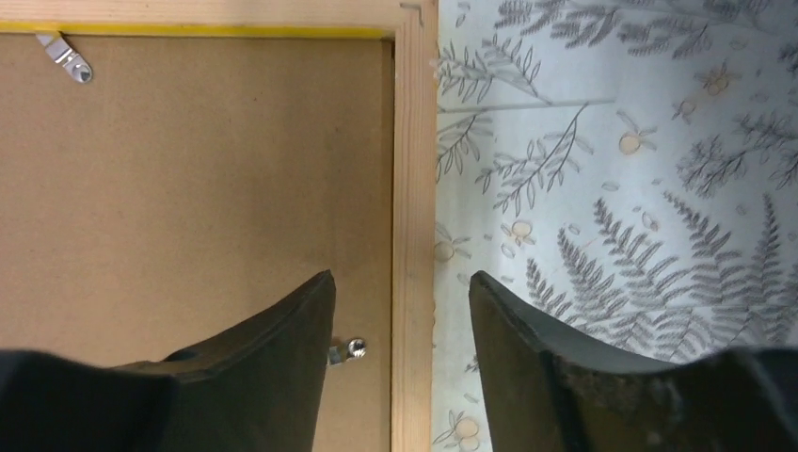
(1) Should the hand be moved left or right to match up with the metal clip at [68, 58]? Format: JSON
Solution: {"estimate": "left"}
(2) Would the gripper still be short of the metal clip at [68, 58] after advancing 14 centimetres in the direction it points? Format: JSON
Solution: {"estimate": false}
